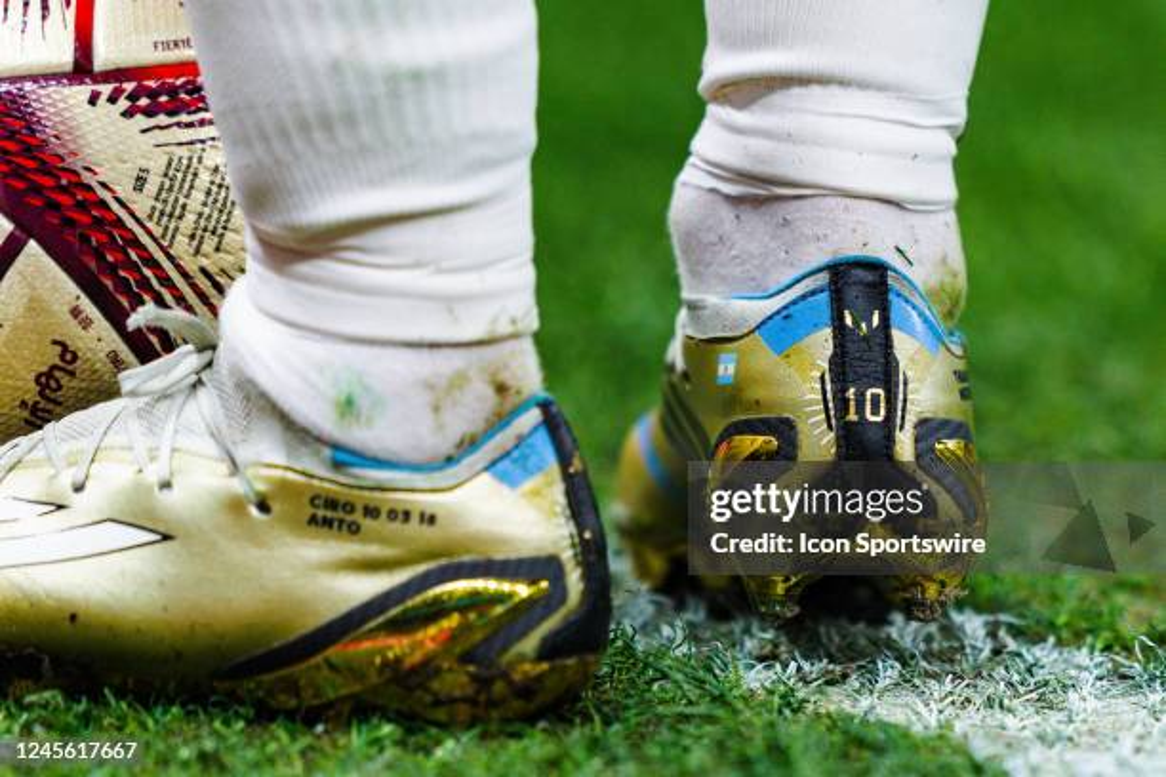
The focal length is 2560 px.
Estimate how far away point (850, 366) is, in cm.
75.1
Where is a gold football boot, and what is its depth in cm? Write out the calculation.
Position in the image: (806, 410)
Opposite edges: (616, 501), (963, 353)
Apparent size = √((963 − 616)² + (501 − 353)²) = 377 px
Physical size ≈ 11.2 cm
Depth = focal length × physical size / apparent size = 2560 × 11.2 / 377 = 76.1 cm
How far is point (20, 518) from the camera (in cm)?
72.9
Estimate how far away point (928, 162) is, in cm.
78.1
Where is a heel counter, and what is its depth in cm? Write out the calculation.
Position in the image: (591, 551)
Opposite edges: (551, 400), (587, 652)
Apparent size = √((587 − 551)² + (652 − 400)²) = 255 px
Physical size ≈ 6.9 cm
Depth = focal length × physical size / apparent size = 2560 × 6.9 / 255 = 69.3 cm
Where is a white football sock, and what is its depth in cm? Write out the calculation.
Position in the image: (810, 240)
Opposite edges: (673, 233), (963, 252)
Apparent size = √((963 − 673)² + (252 − 233)²) = 291 px
Physical size ≈ 8.9 cm
Depth = focal length × physical size / apparent size = 2560 × 8.9 / 291 = 78.3 cm
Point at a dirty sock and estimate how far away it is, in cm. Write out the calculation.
Position in the image: (381, 383)
Opposite edges: (229, 357), (515, 406)
Apparent size = √((515 − 229)² + (406 − 357)²) = 290 px
Physical size ≈ 7.8 cm
Depth = focal length × physical size / apparent size = 2560 × 7.8 / 290 = 68.9 cm
